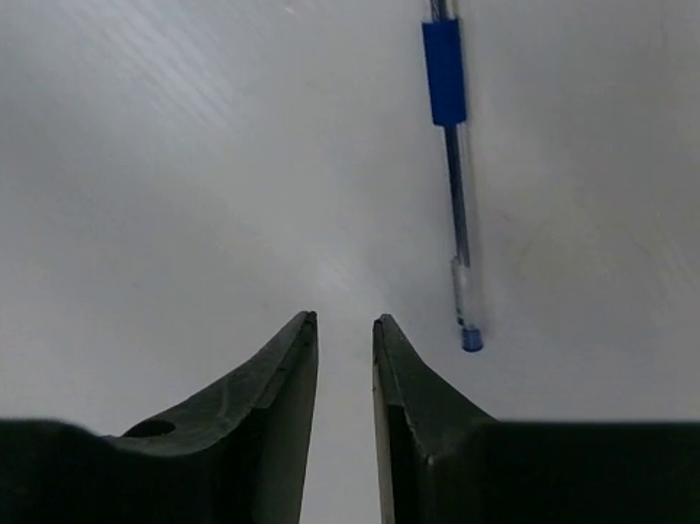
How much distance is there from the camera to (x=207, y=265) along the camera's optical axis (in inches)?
8.45

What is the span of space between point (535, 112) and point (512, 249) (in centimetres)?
4.6

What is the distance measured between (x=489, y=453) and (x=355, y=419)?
214 mm

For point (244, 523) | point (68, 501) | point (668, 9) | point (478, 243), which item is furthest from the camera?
point (478, 243)

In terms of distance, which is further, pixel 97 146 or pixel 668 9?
pixel 97 146

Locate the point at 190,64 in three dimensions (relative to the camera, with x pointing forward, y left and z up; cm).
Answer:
(17.8, 5.0, 6.2)

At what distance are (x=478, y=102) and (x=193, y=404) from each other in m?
0.123

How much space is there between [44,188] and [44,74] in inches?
1.70

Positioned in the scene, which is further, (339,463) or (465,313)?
(339,463)

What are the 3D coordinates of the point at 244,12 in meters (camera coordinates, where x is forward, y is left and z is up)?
(0.167, 0.031, 0.074)

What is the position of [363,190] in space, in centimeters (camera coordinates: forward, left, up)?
(18.9, -0.4, 2.4)

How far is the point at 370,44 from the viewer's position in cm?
16.5

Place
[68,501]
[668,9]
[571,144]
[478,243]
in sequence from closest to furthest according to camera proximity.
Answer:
1. [68,501]
2. [668,9]
3. [571,144]
4. [478,243]

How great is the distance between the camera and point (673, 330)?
193 mm

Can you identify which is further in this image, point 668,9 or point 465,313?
point 465,313

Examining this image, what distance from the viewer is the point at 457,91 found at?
0.163 meters

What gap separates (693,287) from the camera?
7.25 inches

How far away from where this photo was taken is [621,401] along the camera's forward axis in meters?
0.212

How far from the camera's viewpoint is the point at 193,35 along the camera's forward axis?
17.4cm

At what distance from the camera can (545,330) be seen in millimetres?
202

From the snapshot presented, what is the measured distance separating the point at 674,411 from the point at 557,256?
0.081 metres

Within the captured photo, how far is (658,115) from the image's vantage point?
0.526 ft

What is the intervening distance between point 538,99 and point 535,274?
0.195 ft
